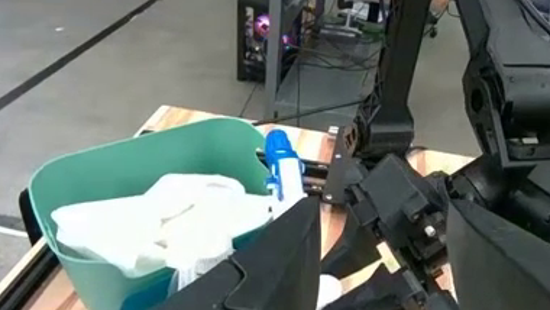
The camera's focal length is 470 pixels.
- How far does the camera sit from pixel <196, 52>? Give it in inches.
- 123.9 inches
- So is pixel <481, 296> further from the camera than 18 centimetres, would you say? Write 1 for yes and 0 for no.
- 0
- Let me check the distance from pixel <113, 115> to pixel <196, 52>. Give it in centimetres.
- 84.7 centimetres
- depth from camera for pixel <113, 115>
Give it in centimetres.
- 250.5 centimetres
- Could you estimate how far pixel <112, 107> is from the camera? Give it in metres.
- 2.557 metres
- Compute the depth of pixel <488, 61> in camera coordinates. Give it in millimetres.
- 321 millimetres
